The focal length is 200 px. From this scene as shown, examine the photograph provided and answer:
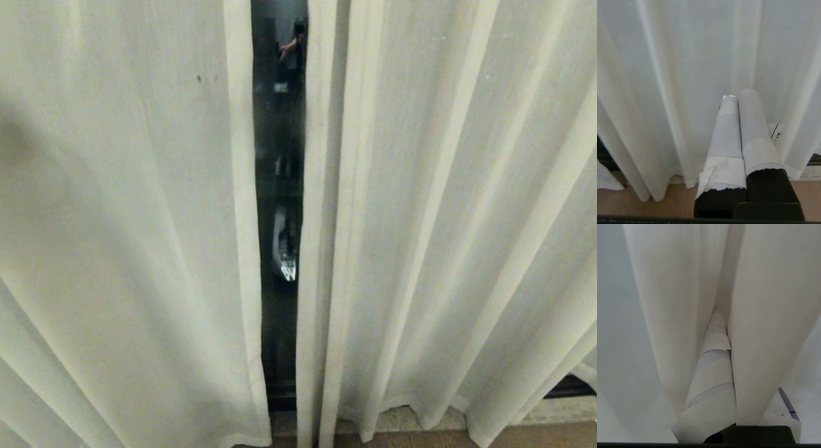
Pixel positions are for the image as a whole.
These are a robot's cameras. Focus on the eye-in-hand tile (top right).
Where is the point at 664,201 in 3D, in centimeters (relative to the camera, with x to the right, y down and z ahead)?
(-19.6, 39.3, 89.0)

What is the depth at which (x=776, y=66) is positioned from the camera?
0.529 metres

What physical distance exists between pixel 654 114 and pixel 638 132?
8.3cm

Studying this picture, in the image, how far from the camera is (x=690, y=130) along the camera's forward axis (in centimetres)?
73.3

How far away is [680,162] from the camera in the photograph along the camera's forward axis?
789mm

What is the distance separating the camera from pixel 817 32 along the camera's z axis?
1.355ft

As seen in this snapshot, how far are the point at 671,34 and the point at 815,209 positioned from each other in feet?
2.923

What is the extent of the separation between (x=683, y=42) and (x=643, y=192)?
2.195 feet

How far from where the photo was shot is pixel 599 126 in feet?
1.882

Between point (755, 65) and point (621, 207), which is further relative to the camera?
point (621, 207)

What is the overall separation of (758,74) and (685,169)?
502 millimetres

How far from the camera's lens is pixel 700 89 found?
1.953 ft

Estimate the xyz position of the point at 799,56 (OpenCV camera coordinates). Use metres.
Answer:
(0.225, -0.139, 0.482)

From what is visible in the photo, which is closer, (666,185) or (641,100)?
(641,100)

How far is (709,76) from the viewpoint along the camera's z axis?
56.1cm

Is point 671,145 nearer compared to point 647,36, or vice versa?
point 647,36

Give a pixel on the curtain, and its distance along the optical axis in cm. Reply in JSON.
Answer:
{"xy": [677, 77], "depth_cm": 55.6}

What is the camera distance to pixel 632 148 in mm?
674
